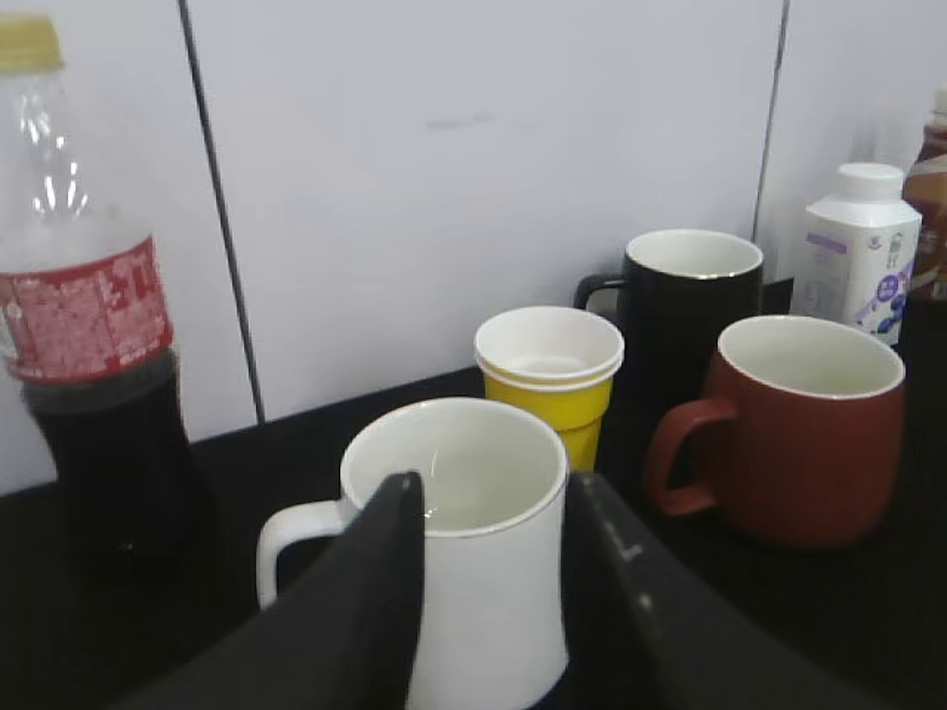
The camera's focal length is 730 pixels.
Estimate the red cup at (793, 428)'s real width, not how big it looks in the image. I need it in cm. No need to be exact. around 9 cm
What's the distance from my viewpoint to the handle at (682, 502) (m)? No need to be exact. around 0.37 m
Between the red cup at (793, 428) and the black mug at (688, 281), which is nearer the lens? the red cup
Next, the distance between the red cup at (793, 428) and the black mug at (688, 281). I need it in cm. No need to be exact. around 13 cm
